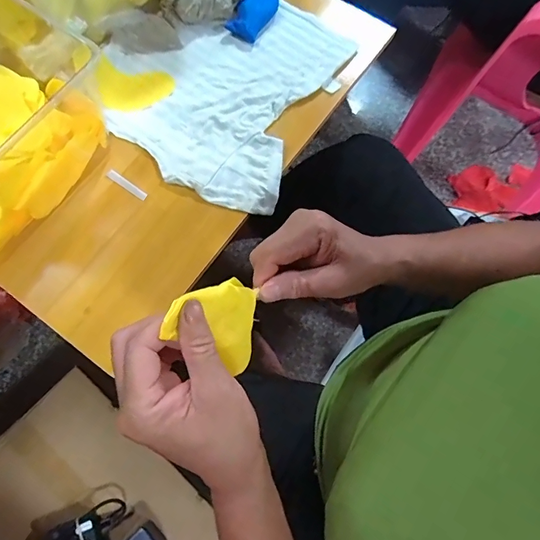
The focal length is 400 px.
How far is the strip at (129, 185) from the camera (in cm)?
49.6
